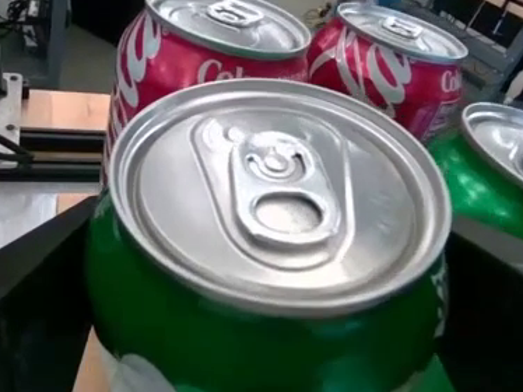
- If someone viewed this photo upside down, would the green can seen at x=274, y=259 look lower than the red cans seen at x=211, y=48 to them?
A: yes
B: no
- B
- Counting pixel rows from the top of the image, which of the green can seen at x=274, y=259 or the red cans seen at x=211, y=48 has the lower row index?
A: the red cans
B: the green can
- A
